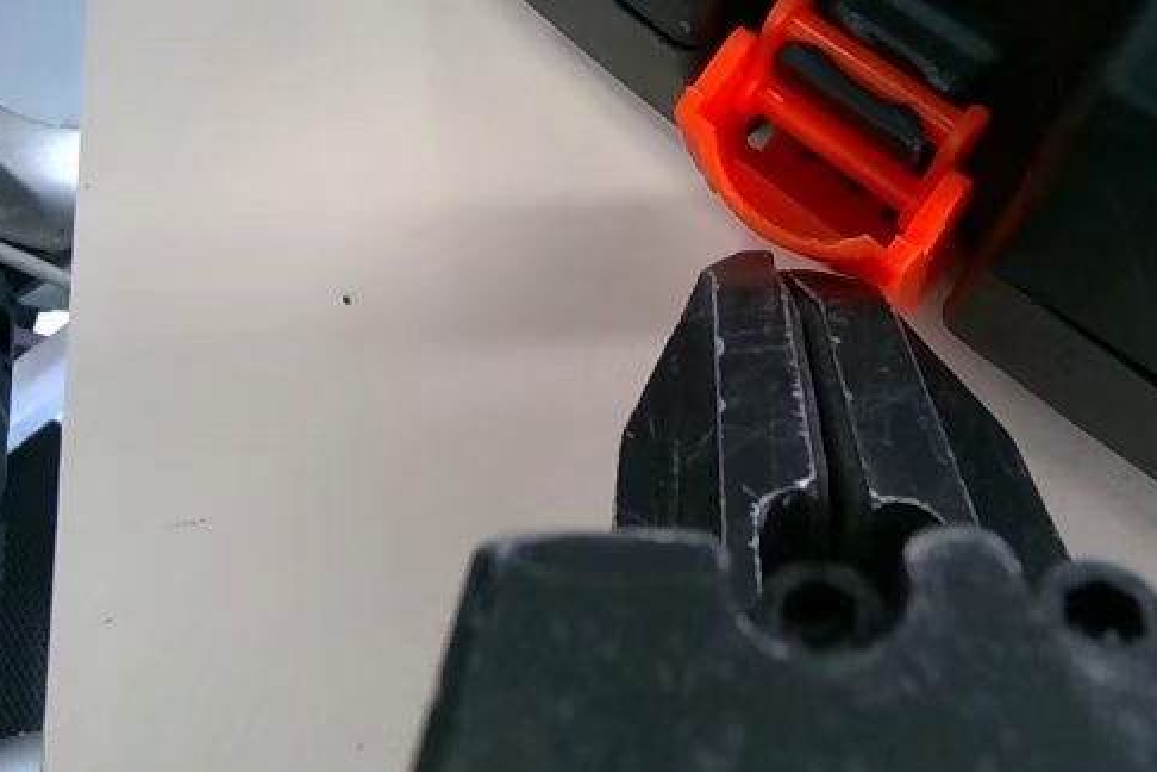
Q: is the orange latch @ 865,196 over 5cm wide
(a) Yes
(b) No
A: (b) No
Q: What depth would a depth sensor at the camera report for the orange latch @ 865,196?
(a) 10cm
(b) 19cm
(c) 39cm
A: (a) 10cm
